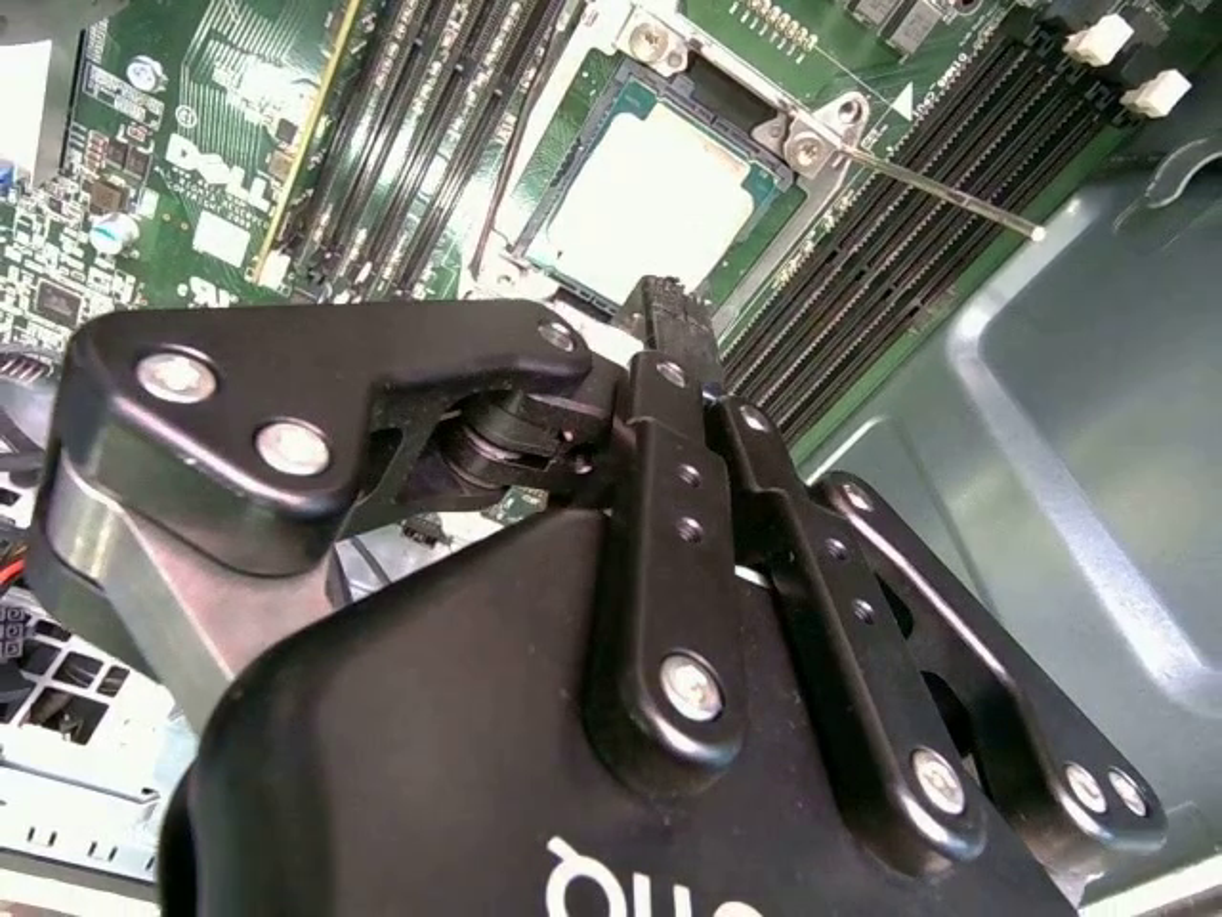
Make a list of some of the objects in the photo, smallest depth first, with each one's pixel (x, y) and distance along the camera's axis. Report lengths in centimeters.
- black RAM slot: [447, 104], 18.3 cm
- green motherboard: [218, 153], 19.2 cm

